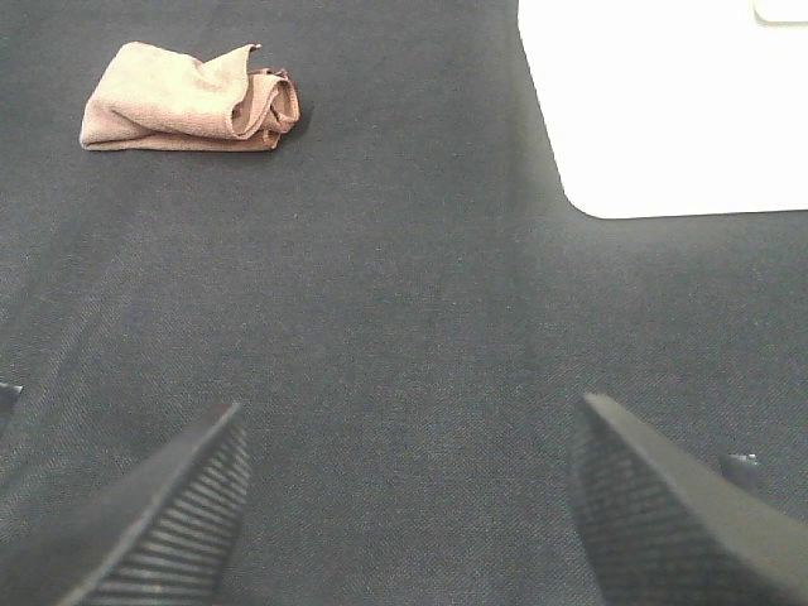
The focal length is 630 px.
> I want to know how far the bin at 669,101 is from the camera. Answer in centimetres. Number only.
49.2
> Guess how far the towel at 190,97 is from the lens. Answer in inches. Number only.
20.4
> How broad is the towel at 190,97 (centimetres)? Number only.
8.3
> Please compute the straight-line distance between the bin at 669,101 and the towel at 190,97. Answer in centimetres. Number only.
38.0
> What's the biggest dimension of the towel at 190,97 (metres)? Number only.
0.168
